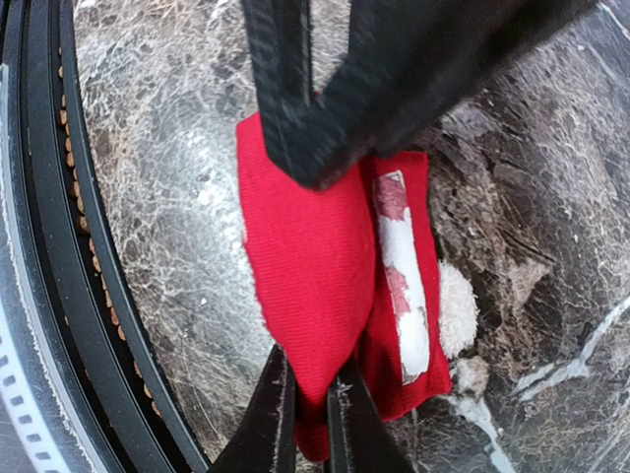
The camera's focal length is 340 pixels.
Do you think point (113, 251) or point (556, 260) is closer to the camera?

point (556, 260)

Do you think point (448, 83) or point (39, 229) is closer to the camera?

point (448, 83)

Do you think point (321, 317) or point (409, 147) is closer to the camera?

point (321, 317)

